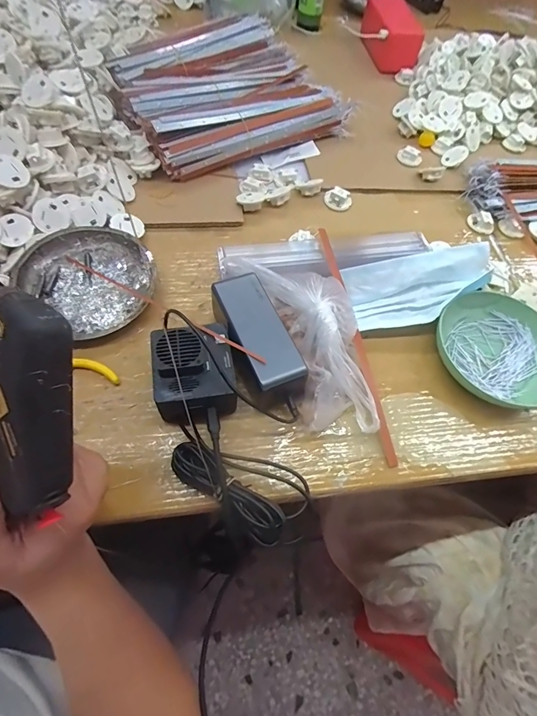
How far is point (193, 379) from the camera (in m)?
0.32
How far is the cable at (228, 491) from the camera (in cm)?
31.9
